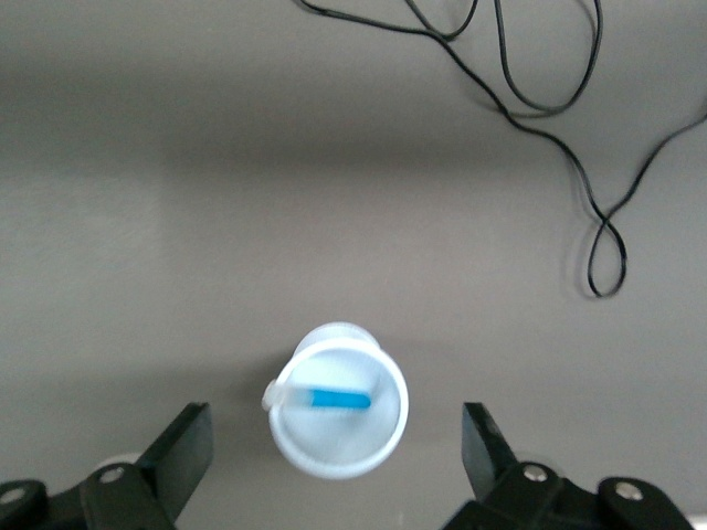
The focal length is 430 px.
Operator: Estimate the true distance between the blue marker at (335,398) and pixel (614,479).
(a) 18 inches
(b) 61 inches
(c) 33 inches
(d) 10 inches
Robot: d
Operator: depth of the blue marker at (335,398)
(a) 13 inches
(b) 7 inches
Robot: a
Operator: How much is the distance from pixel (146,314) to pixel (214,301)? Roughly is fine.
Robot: 2 inches
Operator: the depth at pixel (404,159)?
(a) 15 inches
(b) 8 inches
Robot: a
